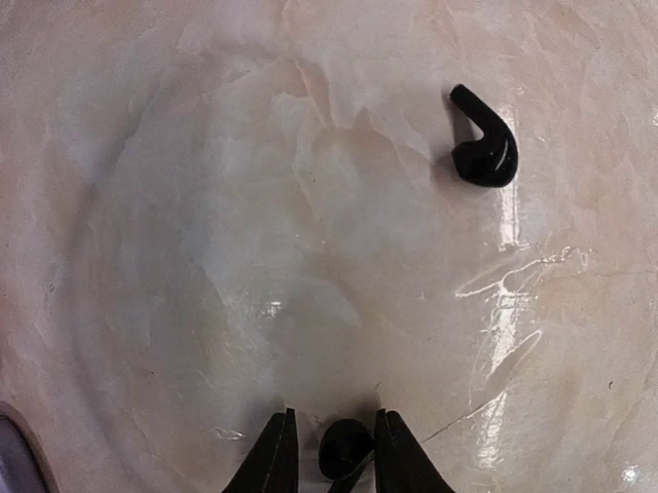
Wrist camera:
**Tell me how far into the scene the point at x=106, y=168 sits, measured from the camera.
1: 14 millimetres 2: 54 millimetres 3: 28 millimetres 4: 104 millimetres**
4

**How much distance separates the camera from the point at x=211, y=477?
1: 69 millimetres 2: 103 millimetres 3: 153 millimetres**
2

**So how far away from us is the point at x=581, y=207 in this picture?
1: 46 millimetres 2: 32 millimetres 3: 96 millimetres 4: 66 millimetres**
3

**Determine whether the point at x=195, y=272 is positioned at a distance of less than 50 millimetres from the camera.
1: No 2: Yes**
1

